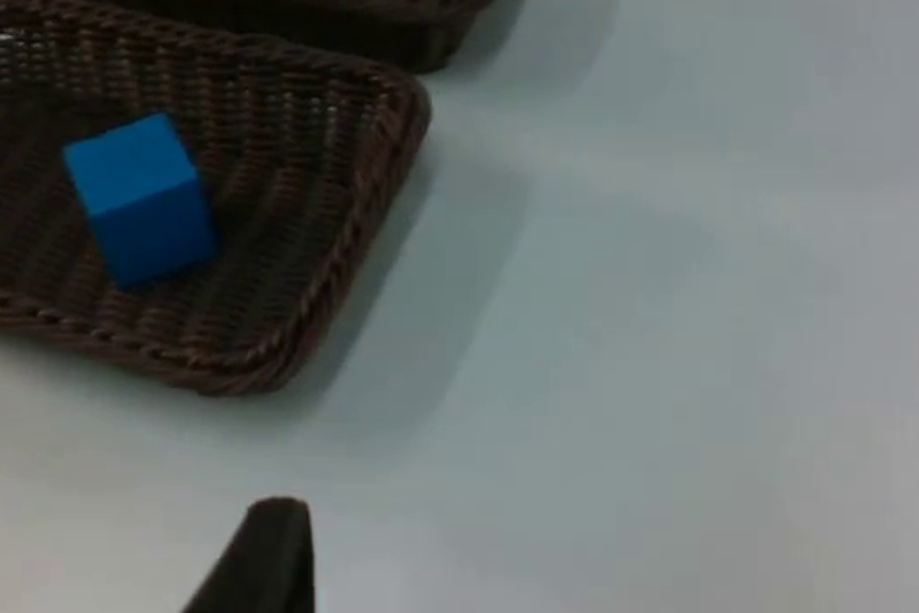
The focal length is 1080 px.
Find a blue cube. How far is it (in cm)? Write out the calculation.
Position in the image: (135, 176)
Opposite edges: (117, 129), (171, 271)
Size in the image = sqrt((171 - 117)**2 + (271 - 129)**2) = 152 px
Physical size ~ 6.9 cm
Distance from the camera = focal length * physical size / size in the image = 1080 * 6.9 / 152 = 49.0 cm
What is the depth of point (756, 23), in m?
0.610
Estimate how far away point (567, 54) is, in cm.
60.5
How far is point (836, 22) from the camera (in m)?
0.607
